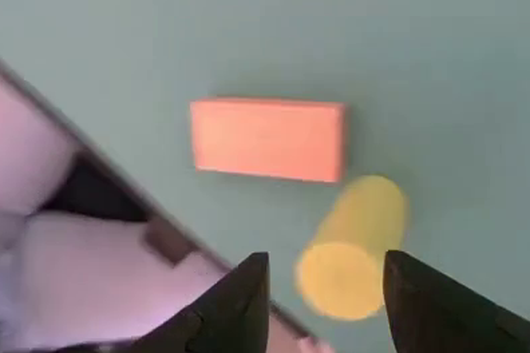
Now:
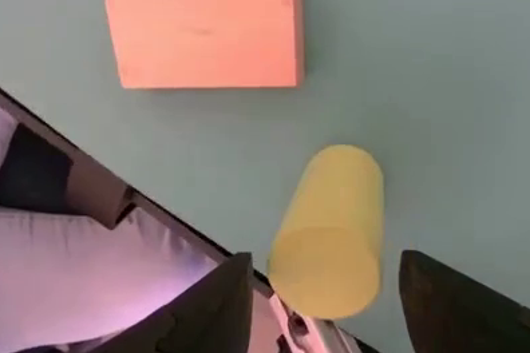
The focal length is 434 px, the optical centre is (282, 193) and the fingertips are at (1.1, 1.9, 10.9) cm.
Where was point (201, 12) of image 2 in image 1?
[267, 123]
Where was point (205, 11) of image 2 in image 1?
[270, 123]
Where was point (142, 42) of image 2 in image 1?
[217, 139]
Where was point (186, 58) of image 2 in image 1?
[251, 154]
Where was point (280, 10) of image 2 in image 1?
[328, 128]
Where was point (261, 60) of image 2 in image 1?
[309, 162]
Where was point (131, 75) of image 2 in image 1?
[205, 160]
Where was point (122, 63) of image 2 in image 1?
[198, 151]
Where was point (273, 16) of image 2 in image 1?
[323, 132]
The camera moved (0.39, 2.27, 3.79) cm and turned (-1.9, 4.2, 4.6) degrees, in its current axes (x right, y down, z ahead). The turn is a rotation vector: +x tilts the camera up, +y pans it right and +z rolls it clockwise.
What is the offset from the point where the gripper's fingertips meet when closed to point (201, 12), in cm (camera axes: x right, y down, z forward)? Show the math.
In image 1: (267, 123)
Lens distortion: small
Corrected for the turn = (267, 123) rotated by (1.9, -4.2, -4.6) degrees = (229, 110)
Disparity in y = 110 - 12 = 98 px
Pixels from centre = 110 - 193 = -83 px
Depth = (focal length × move down - pixels from centre × move ahead) / disparity = (434 × 2.27 - (-83) × 3.79) / 98 = (985.18 - (-314.57)) / 98 = 1299.75 / 98 = 13.3 cm
Right of the camera = (x - centre x) × depth / focal length = (201 - 282) × 13.3 / 434 = -2.5 cm
Down from the camera = (y - centre y) × depth / focal length = (12 - 193) × 13.3 / 434 = -5.5 cm
Offset = (right, down, depth) - fingertips = (-2.5, -5.5, 13.3) - (1.1, 1.9, 10.9) = (-3.6, -7.4, 2.4) cm
If I closed now, would that point be between the fingertips? no
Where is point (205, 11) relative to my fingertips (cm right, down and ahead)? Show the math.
In image 1: (270, 123)
Lens distortion: small
Corrected for the turn = (270, 123) rotated by (1.9, -4.2, -4.6) degrees = (232, 110)
Disparity in y = 110 - 11 = 99 px
Pixels from centre = 110 - 193 = -83 px
Depth = (focal length × move down - pixels from centre × move ahead) / disparity = (434 × 2.27 - (-83) × 3.79) / 99 = (985.18 - (-314.57)) / 99 = 1299.75 / 99 = 13.1 cm
Right of the camera = (x - centre x) × depth / focal length = (205 - 282) × 13.1 / 434 = -2.3 cm
Down from the camera = (y - centre y) × depth / focal length = (11 - 193) × 13.1 / 434 = -5.5 cm
Offset = (right, down, depth) - fingertips = (-2.3, -5.5, 13.1) - (1.1, 1.9, 10.9) = (-3.4, -7.4, 2.2) cm
If I closed now, would that point be between the fingertips? no
